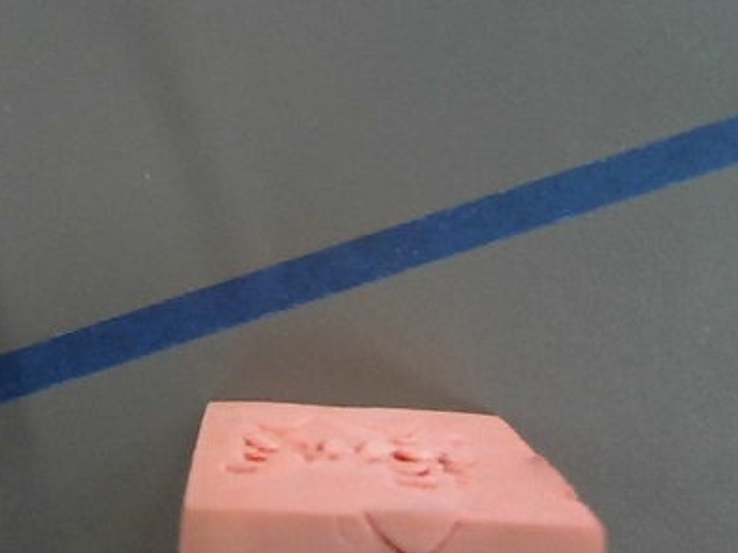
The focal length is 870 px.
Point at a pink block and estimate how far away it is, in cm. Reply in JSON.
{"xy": [339, 523], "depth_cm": 12.4}
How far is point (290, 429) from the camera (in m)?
0.165
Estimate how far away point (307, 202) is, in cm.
18.2
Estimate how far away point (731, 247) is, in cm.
18.6
